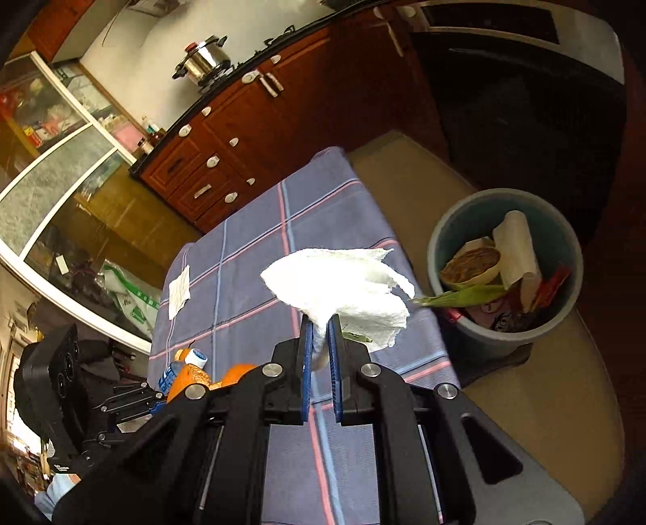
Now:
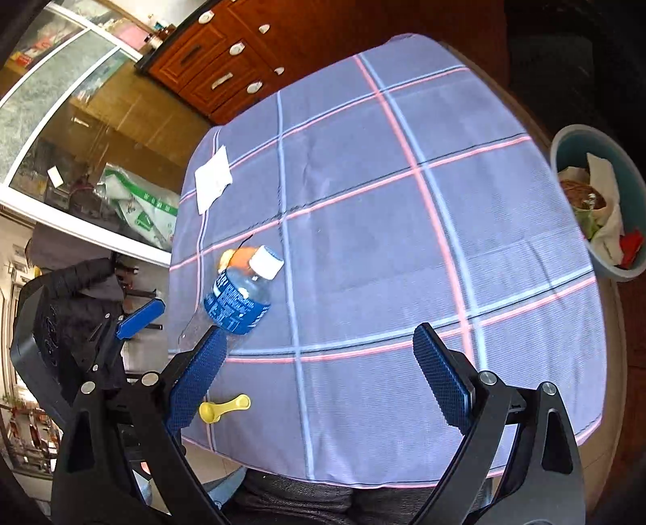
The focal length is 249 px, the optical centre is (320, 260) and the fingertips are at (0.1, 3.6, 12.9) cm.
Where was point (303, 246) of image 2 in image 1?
[222, 352]
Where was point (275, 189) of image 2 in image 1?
[212, 307]
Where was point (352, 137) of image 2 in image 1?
[259, 266]
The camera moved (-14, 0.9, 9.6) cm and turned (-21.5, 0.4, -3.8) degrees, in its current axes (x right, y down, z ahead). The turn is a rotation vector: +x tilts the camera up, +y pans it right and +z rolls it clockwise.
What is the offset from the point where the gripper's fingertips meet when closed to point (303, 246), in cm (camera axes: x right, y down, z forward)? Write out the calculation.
Match in image 1: (222, 352)
Lens distortion: too large to triangulate
Estimated depth ≈ 27.5 cm
Right of the camera = (x - centre x) · depth / focal length = (303 - 320) · 27.5 / 249 = -1.9 cm
Down from the camera = (y - centre y) · depth / focal length = (246 - 260) · 27.5 / 249 = -1.5 cm
Offset = (right, down, depth) - fingertips = (-1.9, -1.5, 27.5) - (0.1, 3.6, 12.9) = (-2.0, -5.1, 14.6) cm
Between the fingers? no
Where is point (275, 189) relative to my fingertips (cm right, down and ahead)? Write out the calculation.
Match in image 1: (212, 307)
Lens distortion: too large to triangulate
Estimated depth ≈ 32.3 cm
Right of the camera ≈ -6.0 cm
Down from the camera ≈ -9.6 cm
Offset = (right, down, depth) - fingertips = (-6.0, -9.6, 32.3) - (0.1, 3.6, 12.9) = (-6.1, -13.2, 19.4) cm
Between the fingers? no
